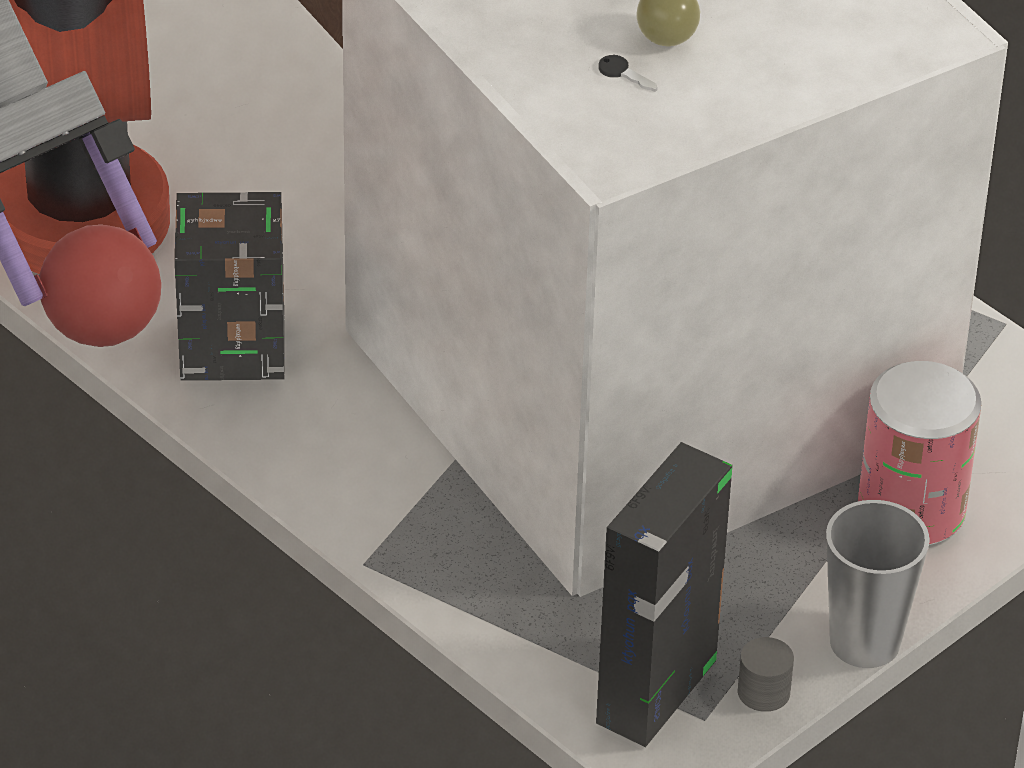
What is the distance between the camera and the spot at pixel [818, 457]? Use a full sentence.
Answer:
The image puts the spot at pixel [818, 457] at a depth of 2.7 metres.
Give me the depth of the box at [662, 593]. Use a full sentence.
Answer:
In this image, the depth of the box at [662, 593] is roughly 2.5 metres.
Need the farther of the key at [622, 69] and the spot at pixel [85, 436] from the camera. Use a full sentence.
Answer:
Of the key at [622, 69] and the spot at pixel [85, 436], the more distant from the viewpoint is the spot at pixel [85, 436].
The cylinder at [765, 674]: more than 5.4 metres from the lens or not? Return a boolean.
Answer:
false
